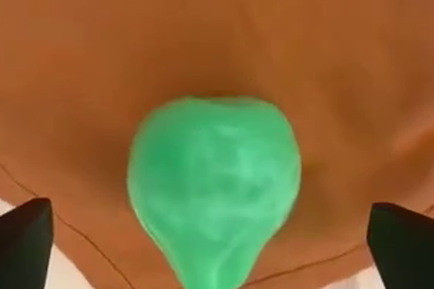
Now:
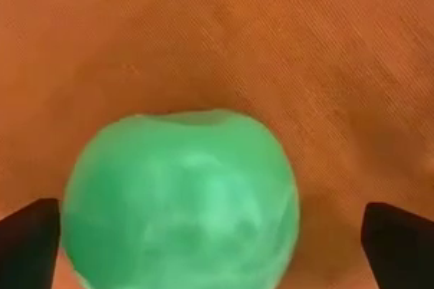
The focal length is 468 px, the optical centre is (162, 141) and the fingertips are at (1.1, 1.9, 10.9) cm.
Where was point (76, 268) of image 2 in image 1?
[134, 203]
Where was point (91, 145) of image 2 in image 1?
[153, 117]
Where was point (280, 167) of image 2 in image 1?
[290, 138]
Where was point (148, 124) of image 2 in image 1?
[199, 104]
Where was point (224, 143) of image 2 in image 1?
[252, 119]
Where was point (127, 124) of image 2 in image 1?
[183, 103]
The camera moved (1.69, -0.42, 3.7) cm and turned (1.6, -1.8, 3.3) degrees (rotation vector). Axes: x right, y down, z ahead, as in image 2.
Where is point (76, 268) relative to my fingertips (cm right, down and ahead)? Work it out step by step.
Same point in image 1: (134, 203)
Lens distortion: small
Corrected for the turn = (134, 203) rotated by (-1.6, 1.8, -3.3) degrees = (153, 217)
Shift in x = 153 - 76 = 77 px
Pixels from centre = 153 - 162 = -9 px
Depth = (focal length * move right - pixels from centre * move ahead) / shift = (468 * 1.69 - (-9) * 3.7) / 77 = (790.92 - (-33.3)) / 77 = 824.22 / 77 = 10.7 cm
Right of the camera = (x - centre x) * depth / focal length = (76 - 162) * 10.7 / 468 = -2.0 cm
Down from the camera = (y - centre y) * depth / focal length = (268 - 141) * 10.7 / 468 = 2.9 cm
Offset = (right, down, depth) - fingertips = (-2.0, 2.9, 10.7) - (1.1, 1.9, 10.9) = (-3.1, 1.0, -0.2) cm
Between the fingers? maybe
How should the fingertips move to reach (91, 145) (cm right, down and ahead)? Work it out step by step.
Same point in image 1: (153, 117)
Lens distortion: small
Corrected for the turn = (153, 117) rotated by (-1.6, 1.8, -3.3) degrees = (167, 130)
Shift in x = 167 - 91 = 76 px
Pixels from centre = 167 - 162 = 5 px
Depth = (focal length * move right - pixels from centre * move ahead) / shift = (468 * 1.69 - 5 * 3.7) / 76 = (790.92 - 18.5) / 76 = 772.42 / 76 = 10.2 cm
Right of the camera = (x - centre x) * depth / focal length = (91 - 162) * 10.2 / 468 = -1.5 cm
Down from the camera = (y - centre y) * depth / focal length = (145 - 141) * 10.2 / 468 = 0.1 cm
Offset = (right, down, depth) - fingertips = (-1.5, 0.1, 10.2) - (1.1, 1.9, 10.9) = (-2.6, -1.8, -0.7) cm
Between the fingers? no
